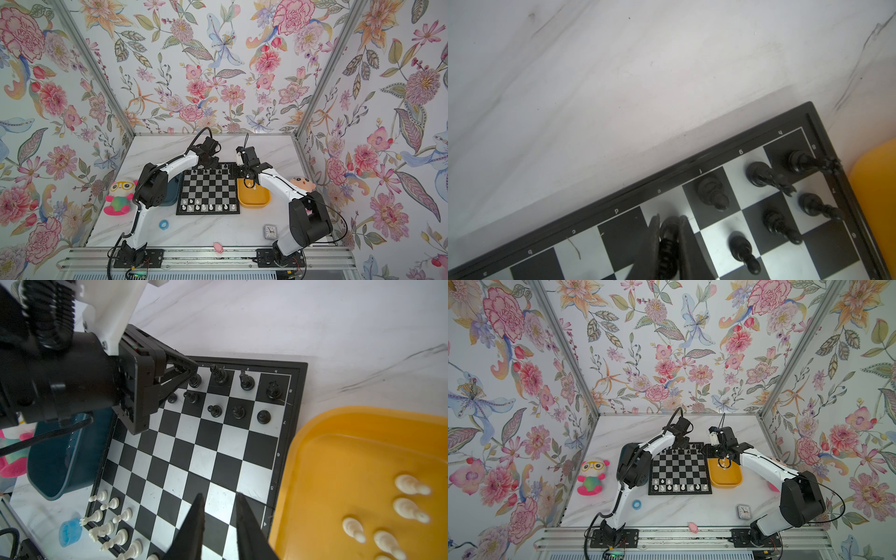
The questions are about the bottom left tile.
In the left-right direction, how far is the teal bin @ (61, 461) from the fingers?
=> Left by 35.7cm
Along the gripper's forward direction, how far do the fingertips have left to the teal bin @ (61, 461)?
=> 21.4cm
